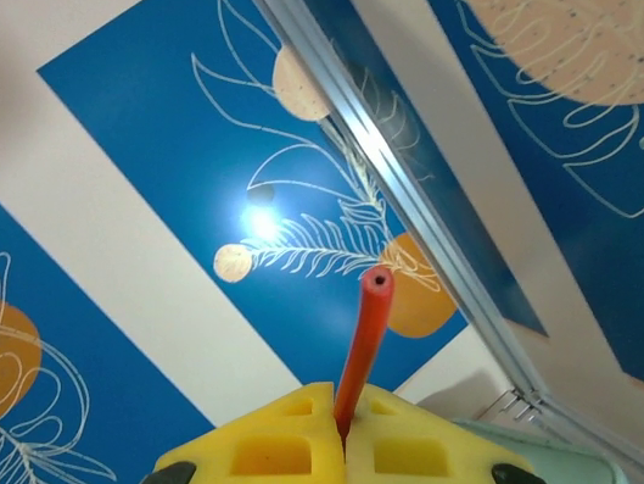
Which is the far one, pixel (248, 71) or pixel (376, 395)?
Pixel (248, 71)
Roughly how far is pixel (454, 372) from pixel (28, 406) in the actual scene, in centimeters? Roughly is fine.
~59 cm
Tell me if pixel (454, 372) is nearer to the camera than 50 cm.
No
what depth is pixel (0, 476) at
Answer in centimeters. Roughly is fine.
~59 cm
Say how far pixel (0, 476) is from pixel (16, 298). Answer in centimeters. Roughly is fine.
~22 cm
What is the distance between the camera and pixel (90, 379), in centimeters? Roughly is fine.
~60 cm
